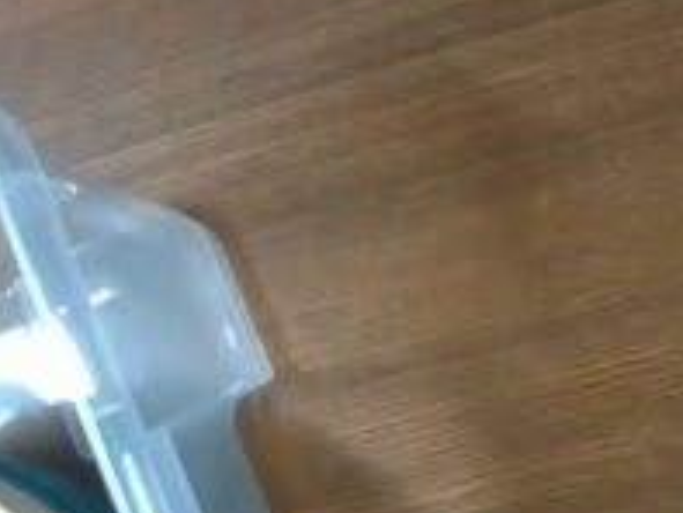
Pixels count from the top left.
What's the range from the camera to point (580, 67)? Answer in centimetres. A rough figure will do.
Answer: About 37 centimeters.
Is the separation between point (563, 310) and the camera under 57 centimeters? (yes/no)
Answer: Yes.
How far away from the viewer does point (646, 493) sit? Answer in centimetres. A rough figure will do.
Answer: About 35 centimeters.
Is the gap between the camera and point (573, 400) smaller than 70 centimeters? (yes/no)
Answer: Yes.
